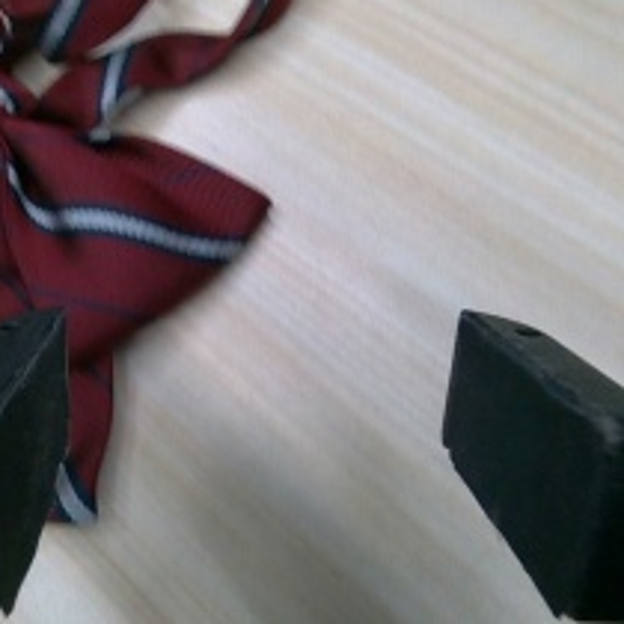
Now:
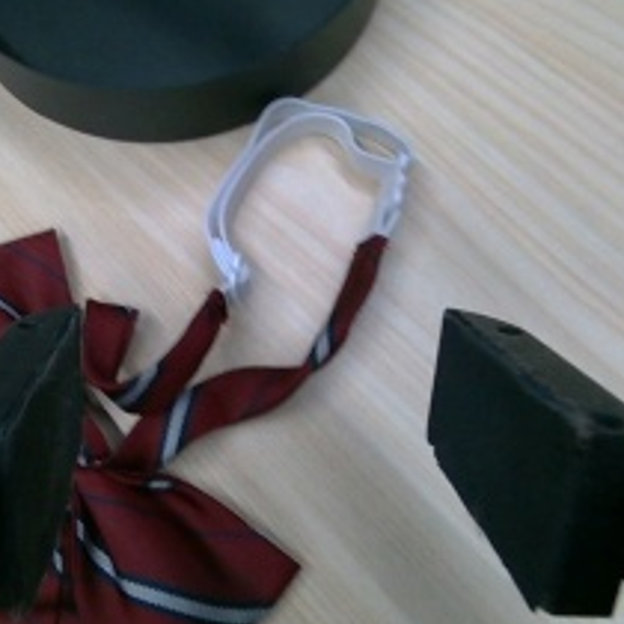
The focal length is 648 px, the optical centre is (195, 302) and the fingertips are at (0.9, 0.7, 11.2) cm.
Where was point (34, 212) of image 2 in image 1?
out of view
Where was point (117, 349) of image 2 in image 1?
[42, 17]
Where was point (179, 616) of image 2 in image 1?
[138, 242]
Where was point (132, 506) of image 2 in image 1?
[68, 148]
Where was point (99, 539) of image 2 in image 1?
[30, 179]
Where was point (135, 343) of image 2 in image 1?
[62, 6]
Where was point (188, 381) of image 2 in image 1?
[121, 35]
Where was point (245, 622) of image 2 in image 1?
[217, 257]
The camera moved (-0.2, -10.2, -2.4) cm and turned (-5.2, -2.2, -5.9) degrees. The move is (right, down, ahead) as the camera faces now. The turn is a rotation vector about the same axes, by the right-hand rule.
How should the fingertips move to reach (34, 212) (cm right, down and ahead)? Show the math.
In image 1: out of view, so can't triangulate
Estimated depth ≈ 20.5 cm
Right of the camera = (x - centre x) * depth / focal length = (34 - 195) * 20.5 / 648 = -5.1 cm
Down from the camera = (y - centre y) * depth / focal length = (212 - 302) * 20.5 / 648 = -2.8 cm
Offset = (right, down, depth) - fingertips = (-5.1, -2.8, 20.5) - (0.9, 0.7, 11.2) = (-6.0, -3.5, 9.3) cm
Between the fingers? no
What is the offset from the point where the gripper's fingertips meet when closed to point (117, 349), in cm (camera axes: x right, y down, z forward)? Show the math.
In image 1: (42, 17)
Lens distortion: small
Without the rotation = (42, 17) rotated by (5.2, 2.2, 5.9) degrees = (96, -67)
Parallax in y = -67 - 349 = -416 px
Pixels from centre = -67 - 302 = -369 px
Depth = (focal length * move down - pixels from centre * move ahead) / parallax = (648 * (-10.2) - (-369) * (-2.4)) / (-416) = (-6609.6 - 885.6) / (-416) = -7495.2 / (-416) = 18.0 cm
Right of the camera = (x - centre x) * depth / focal length = (117 - 195) * 18.0 / 648 = -2.2 cm
Down from the camera = (y - centre y) * depth / focal length = (349 - 302) * 18.0 / 648 = 1.3 cm
Offset = (right, down, depth) - fingertips = (-2.2, 1.3, 18.0) - (0.9, 0.7, 11.2) = (-3.1, 0.6, 6.8) cm
Between the fingers? no
